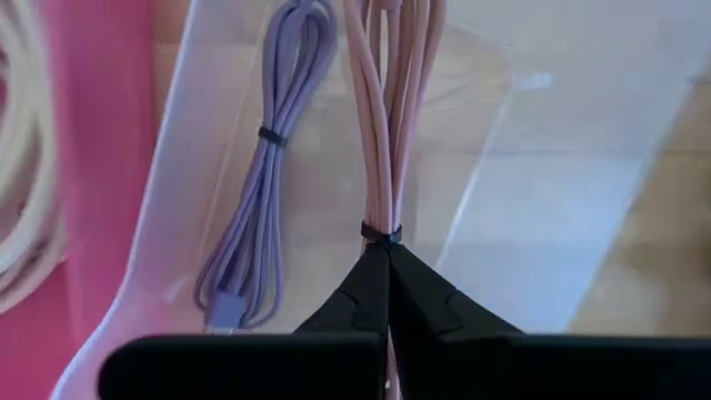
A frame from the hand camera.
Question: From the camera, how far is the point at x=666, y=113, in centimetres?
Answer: 17.4 centimetres

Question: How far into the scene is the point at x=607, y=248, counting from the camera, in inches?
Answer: 7.4 inches

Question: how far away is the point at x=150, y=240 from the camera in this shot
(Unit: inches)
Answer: 7.0 inches

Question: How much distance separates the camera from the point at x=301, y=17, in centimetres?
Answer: 15.0 centimetres

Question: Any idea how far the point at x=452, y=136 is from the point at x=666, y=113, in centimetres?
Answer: 10.5 centimetres

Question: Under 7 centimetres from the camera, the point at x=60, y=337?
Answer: nope

